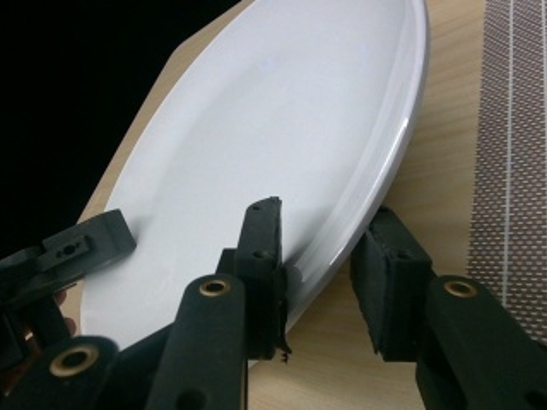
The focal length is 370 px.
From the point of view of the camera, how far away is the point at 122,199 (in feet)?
0.764

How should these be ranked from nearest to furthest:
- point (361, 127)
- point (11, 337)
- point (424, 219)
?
point (361, 127), point (424, 219), point (11, 337)

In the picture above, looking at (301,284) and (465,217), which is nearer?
(301,284)

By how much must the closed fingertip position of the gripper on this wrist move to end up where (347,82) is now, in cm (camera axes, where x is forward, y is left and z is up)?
(3.6, -1.8, 5.7)

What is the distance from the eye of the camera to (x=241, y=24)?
215 mm

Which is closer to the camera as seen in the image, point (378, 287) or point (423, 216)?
point (378, 287)

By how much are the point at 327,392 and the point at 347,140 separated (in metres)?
0.101

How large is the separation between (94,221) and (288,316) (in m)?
0.147

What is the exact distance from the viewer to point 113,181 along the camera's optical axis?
0.478 metres

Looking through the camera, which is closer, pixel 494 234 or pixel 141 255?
pixel 494 234

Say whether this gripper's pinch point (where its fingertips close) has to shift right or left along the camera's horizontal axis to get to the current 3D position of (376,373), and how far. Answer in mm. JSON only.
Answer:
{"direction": "right", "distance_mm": 28}

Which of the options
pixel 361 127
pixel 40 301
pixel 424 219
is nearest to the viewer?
pixel 361 127

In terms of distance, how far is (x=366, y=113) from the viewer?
0.427 feet

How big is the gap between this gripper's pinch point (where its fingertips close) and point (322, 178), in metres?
0.032

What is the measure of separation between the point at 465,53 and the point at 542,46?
36 mm

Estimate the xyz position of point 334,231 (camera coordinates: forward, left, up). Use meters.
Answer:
(0.090, -0.015, -0.006)

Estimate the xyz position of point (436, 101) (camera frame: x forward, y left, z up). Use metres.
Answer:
(0.186, -0.083, 0.053)

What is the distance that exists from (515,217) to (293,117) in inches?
3.96

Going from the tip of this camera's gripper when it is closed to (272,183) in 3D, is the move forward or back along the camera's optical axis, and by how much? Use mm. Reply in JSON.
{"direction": "forward", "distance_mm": 54}

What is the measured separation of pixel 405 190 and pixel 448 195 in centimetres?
2.1

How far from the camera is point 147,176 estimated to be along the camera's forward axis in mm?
234

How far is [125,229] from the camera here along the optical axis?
0.199 m

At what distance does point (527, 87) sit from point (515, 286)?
8.8 centimetres

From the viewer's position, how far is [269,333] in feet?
0.250

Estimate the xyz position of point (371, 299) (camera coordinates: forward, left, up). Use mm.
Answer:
(82, -22, -21)

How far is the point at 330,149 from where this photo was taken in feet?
0.471

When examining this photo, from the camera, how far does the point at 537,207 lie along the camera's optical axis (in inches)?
5.10
